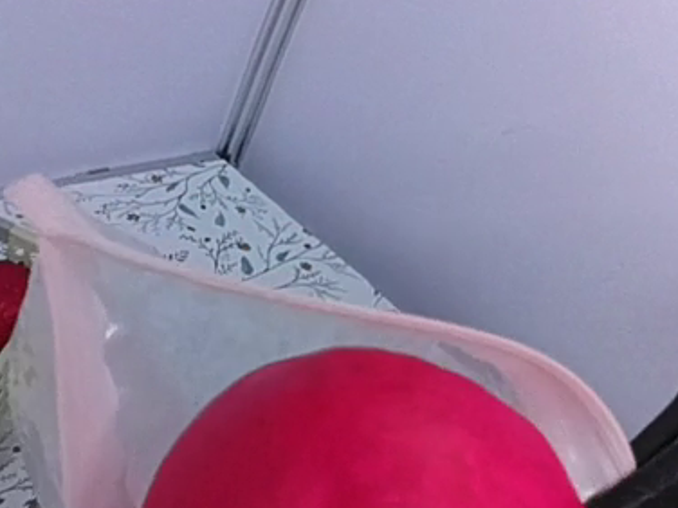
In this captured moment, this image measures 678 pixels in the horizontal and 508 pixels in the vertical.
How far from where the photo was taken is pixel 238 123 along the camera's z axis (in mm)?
851

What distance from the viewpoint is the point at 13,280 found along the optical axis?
15.93 inches

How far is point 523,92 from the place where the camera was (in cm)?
61.9

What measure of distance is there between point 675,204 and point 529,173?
161 millimetres

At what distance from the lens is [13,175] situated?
0.610 m

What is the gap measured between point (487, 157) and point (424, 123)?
87 mm

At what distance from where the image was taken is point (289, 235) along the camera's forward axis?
73.5 centimetres

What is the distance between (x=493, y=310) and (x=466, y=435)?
2.110ft

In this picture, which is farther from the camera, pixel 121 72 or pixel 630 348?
pixel 121 72

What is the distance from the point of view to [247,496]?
0.223ft

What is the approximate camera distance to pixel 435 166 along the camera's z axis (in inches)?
27.78

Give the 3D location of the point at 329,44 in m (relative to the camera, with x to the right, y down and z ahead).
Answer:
(-0.014, -0.268, 0.756)

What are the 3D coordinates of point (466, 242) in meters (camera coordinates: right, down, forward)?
(0.147, -0.014, 0.700)

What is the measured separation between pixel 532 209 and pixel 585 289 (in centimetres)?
10.3

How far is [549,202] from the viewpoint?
630mm

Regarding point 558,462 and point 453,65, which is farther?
point 453,65

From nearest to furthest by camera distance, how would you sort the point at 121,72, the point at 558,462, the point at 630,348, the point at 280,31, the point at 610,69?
the point at 558,462, the point at 610,69, the point at 630,348, the point at 121,72, the point at 280,31

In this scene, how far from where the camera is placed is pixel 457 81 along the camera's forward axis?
0.664 meters

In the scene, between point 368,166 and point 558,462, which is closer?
point 558,462

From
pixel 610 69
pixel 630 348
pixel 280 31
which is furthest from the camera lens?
pixel 280 31

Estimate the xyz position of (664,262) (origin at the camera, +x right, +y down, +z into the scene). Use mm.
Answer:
(329, 4, 563)

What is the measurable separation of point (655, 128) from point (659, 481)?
54.1cm

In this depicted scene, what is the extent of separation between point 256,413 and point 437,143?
0.649 meters
